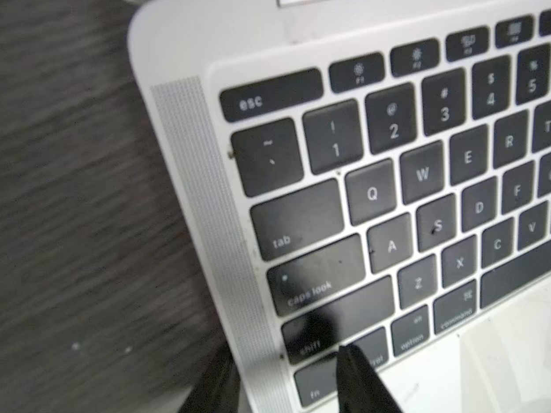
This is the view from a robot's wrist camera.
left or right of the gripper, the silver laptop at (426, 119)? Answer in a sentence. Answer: For alignment with the silver laptop at (426, 119), the direction of travel is right.
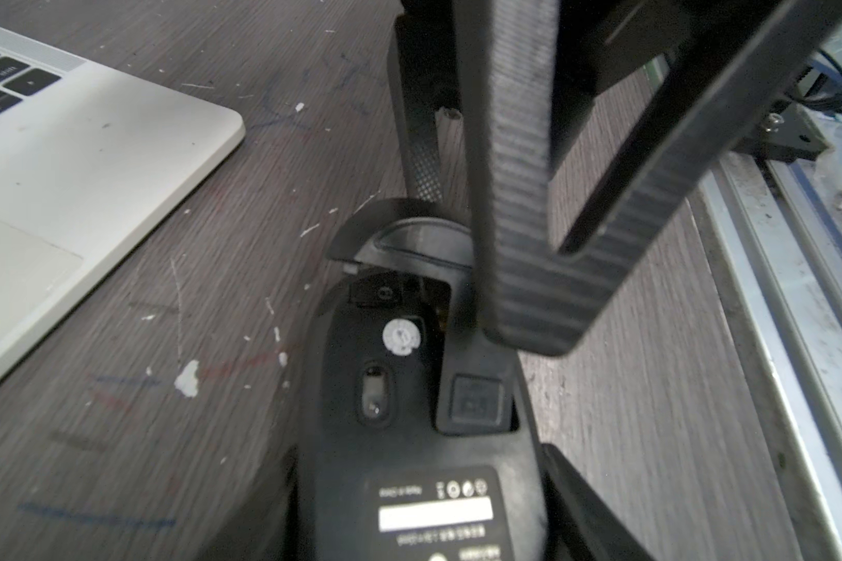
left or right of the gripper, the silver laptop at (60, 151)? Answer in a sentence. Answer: For alignment with the silver laptop at (60, 151), the direction of travel is left.
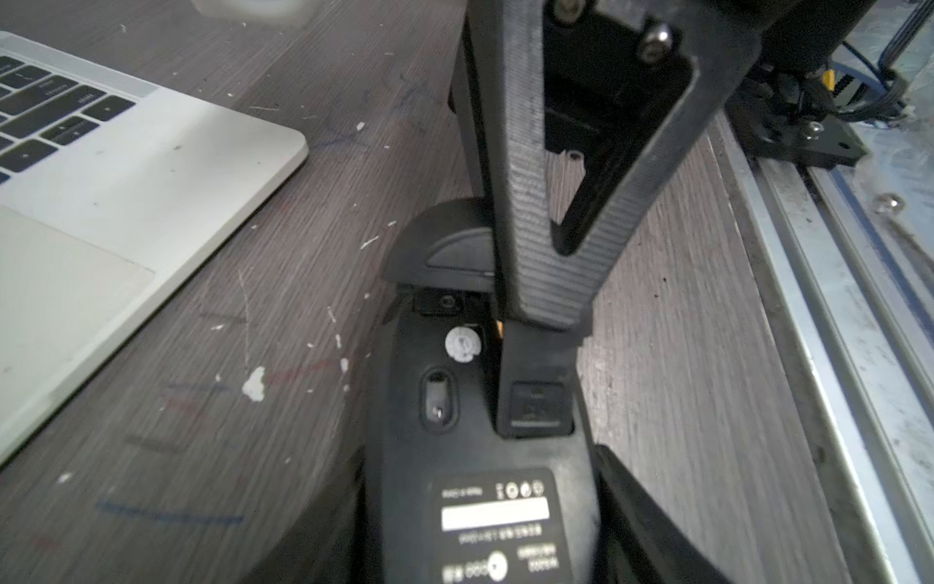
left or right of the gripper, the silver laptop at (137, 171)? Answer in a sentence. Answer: For alignment with the silver laptop at (137, 171), the direction of travel is left.
